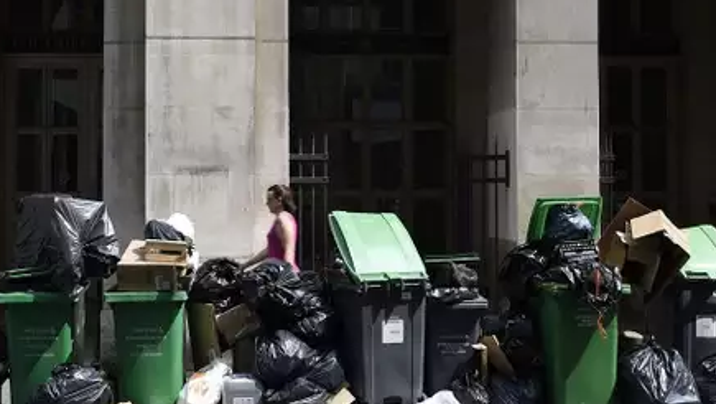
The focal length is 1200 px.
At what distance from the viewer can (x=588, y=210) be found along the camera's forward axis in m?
9.73

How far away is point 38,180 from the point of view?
13842 millimetres

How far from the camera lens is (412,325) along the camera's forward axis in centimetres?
874

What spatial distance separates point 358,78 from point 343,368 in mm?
5976

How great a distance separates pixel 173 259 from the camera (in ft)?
28.7

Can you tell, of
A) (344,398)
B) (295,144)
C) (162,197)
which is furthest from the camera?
(295,144)

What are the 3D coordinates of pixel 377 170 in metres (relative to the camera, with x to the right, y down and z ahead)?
(0.23, -0.37, 14.21)

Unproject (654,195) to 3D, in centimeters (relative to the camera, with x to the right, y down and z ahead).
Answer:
(360, -8, 1485)

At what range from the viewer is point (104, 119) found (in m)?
11.6

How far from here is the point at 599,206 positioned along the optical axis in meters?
9.82

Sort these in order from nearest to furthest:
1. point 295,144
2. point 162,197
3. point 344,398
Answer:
point 344,398, point 162,197, point 295,144

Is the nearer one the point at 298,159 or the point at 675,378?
the point at 675,378

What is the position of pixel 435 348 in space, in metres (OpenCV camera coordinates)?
(0.57, 1.08, 8.88)

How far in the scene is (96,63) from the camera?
13.8 meters

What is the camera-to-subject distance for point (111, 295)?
335 inches

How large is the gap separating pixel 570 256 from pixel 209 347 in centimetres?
292

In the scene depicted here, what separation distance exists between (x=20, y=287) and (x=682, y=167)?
8860 mm

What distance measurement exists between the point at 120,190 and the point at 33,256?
298 cm

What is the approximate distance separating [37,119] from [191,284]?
517 centimetres

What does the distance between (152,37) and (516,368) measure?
187 inches

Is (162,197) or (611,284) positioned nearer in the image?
(611,284)

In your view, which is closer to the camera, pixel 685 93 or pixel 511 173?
pixel 511 173

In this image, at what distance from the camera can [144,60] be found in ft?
37.7
